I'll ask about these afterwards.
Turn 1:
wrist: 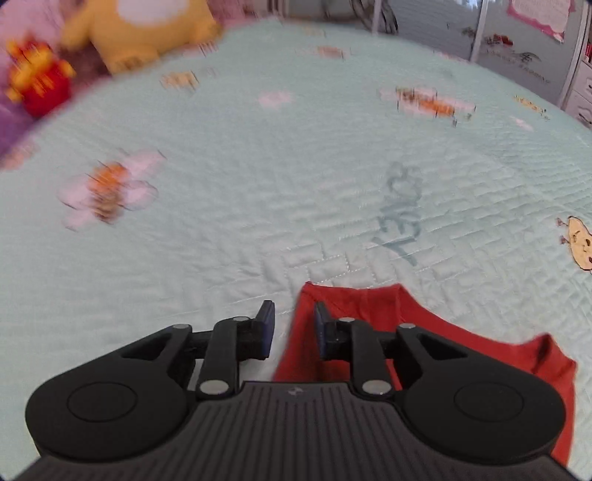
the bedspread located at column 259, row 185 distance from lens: 9.7 inches
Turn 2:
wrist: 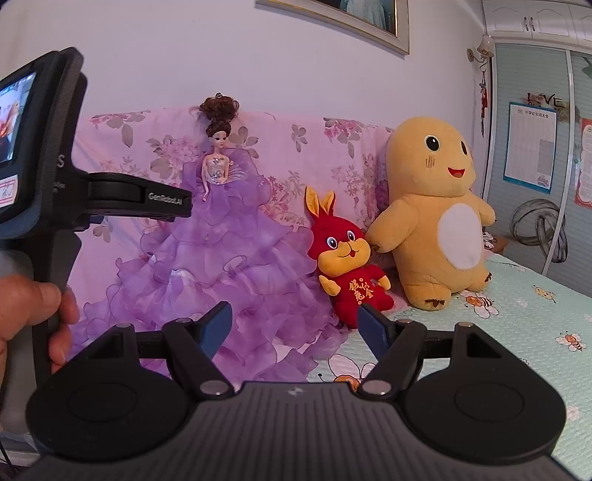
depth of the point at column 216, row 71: 24.9 inches
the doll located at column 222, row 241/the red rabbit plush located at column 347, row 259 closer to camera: the doll
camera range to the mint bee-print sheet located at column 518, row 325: 24.3 inches
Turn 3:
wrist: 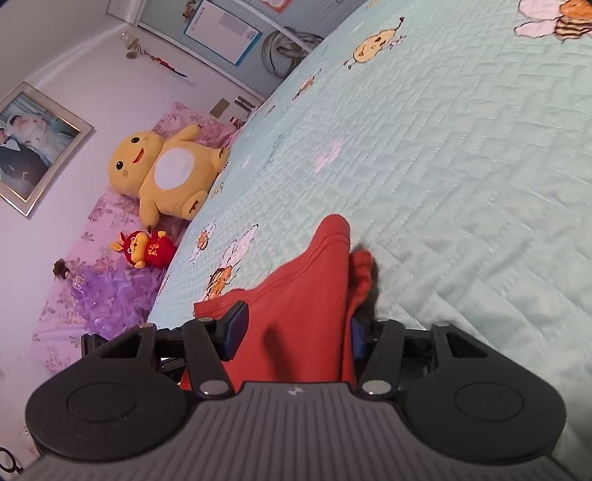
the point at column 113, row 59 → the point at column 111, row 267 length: 69.3 inches
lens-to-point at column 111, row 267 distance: 41.5 inches
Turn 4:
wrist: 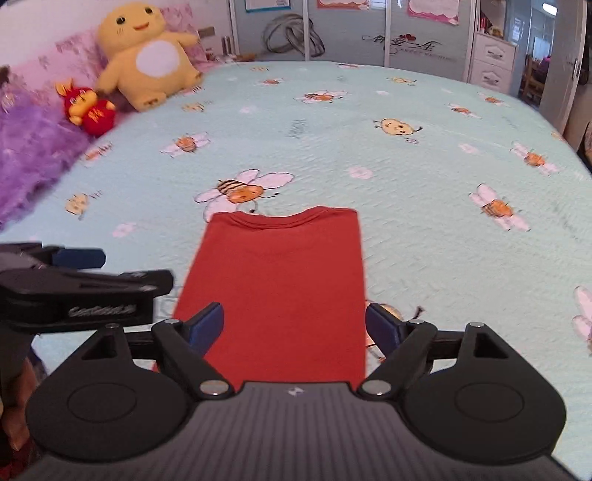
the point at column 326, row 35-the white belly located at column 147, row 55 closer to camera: the white belly located at column 147, row 55
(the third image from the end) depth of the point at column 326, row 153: 28.9 inches
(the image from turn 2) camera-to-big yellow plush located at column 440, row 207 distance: 29.1 inches
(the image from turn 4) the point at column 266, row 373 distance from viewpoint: 10.9 inches
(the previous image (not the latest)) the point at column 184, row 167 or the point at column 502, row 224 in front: the point at column 502, row 224
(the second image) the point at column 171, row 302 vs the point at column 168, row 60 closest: the point at column 171, row 302
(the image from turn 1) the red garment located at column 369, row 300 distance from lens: 6.9 inches
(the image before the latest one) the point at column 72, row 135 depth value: 48.0 inches
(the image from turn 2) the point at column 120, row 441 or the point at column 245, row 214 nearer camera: the point at column 120, row 441
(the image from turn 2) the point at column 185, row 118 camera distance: 20.9 inches
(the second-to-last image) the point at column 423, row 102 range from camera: 7.2 inches
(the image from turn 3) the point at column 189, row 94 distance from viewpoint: 72.9 inches
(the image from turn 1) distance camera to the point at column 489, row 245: 8.1 inches
